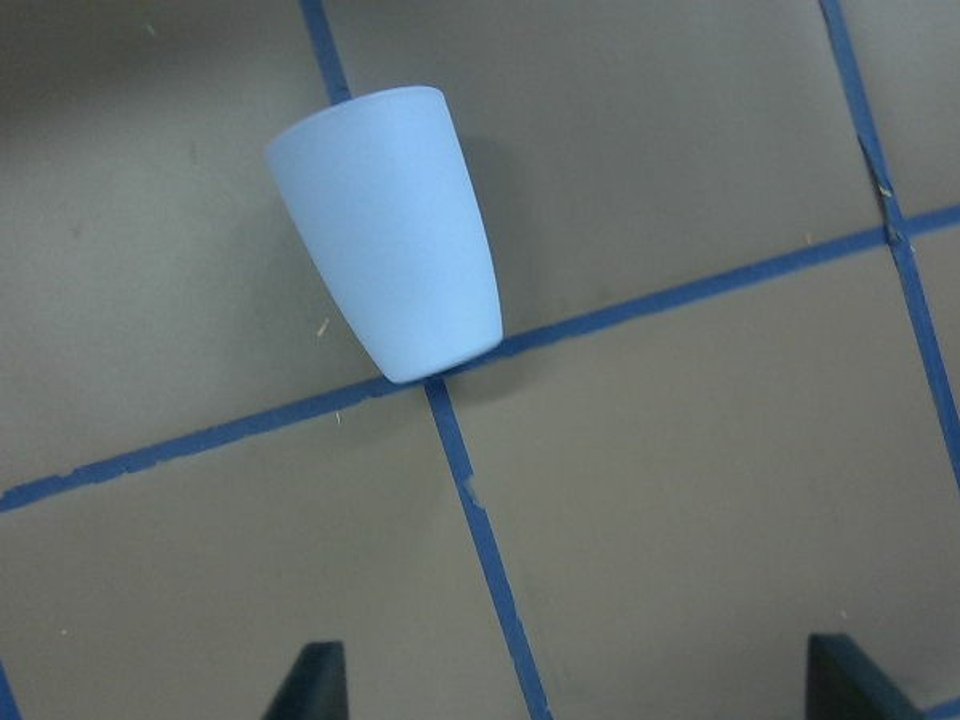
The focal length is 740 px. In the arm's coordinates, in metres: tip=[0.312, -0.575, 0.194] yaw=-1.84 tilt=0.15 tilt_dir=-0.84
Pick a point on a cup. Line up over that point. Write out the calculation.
Cup: pixel (372, 177)
Spot straight below the gripper: (511, 517)
Error right in the image ≈ -0.054 m
Error up in the image ≈ 0.142 m
Image right, in the arm's axes = (cos(yaw), sin(yaw)) = (cos(-1.84), sin(-1.84)) = (-0.266, -0.964)
Image up, in the arm's axes = (-sin(yaw), cos(yaw)) = (0.964, -0.266)
Move = error right × image right + error up × image up = -0.054 × (-0.266, -0.964) + 0.142 × (0.964, -0.266) = (0.151, 0.014) m
Target = tip + move = (0.312, -0.575) + (0.151, 0.014) = (0.463, -0.561) m
Length of the move = √(0.151² + 0.014²) = 0.152 m
Lined up to begin with (within 0.02 m)? 0.152 ≥ 0.02, so no
